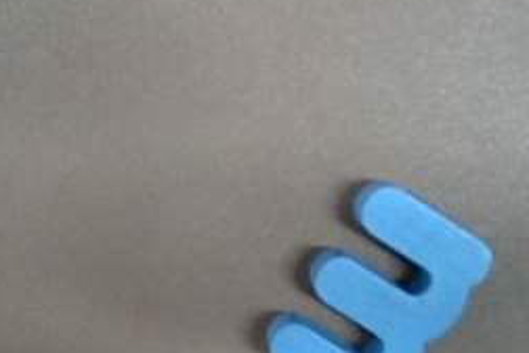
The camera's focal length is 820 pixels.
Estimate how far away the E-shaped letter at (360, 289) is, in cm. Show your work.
True span: about 2.4 cm
Edges: (313, 258), (435, 340)
Apparent span = sqrt((435 - 313)^2 + (340 - 258)^2) = 147 px
Distance from the camera = focal length * true span / apparent span = 820 * 2.4 / 147 = 13.4 cm
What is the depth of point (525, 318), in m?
0.143
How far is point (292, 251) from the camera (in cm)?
14.2
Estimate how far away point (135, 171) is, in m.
0.141
